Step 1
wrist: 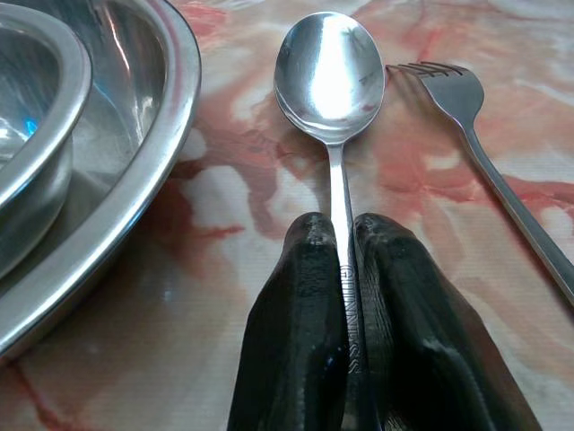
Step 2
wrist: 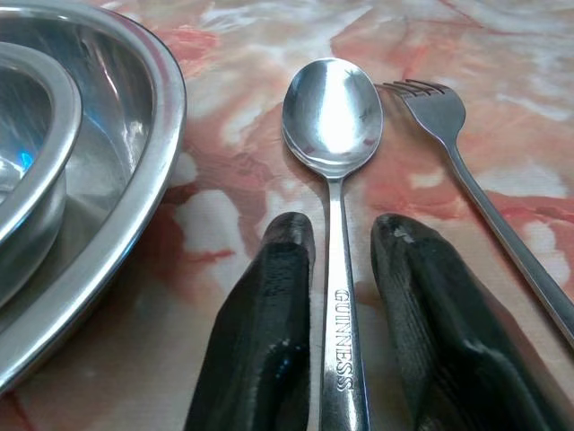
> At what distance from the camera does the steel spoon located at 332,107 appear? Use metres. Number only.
0.150
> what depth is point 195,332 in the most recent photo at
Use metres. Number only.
0.101
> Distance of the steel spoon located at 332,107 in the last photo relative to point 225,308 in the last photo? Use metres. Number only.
0.107
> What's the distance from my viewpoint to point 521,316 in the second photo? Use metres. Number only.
0.103
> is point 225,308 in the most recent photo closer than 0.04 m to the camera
No
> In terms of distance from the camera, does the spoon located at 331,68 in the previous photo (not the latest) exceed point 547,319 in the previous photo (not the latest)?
Yes
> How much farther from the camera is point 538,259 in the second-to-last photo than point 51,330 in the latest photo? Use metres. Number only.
0.047
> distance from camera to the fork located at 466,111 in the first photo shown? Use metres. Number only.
0.147
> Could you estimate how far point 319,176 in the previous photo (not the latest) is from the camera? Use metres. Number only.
0.132
